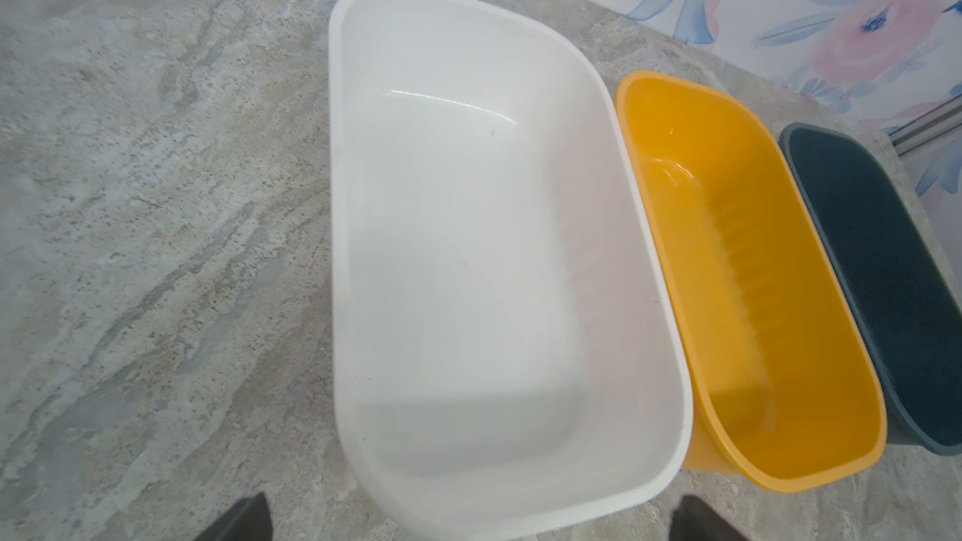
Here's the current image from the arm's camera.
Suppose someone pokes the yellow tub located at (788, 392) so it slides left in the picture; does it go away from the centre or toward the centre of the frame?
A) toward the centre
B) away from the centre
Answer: A) toward the centre
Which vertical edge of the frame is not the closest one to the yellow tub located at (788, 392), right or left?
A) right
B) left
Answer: B) left
